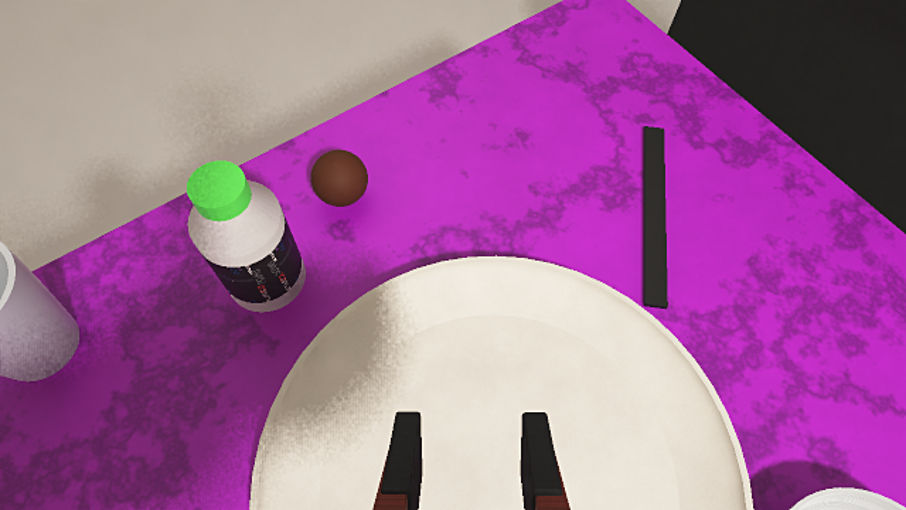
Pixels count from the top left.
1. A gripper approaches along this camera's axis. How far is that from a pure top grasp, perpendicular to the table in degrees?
28
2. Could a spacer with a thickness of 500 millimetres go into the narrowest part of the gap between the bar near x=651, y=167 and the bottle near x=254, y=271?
no
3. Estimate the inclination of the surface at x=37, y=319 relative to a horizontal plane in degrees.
84
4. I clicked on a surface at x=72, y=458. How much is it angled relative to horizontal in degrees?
0
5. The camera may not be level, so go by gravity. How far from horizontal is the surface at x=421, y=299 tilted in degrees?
26
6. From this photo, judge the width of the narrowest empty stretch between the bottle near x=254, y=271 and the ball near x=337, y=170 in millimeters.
36
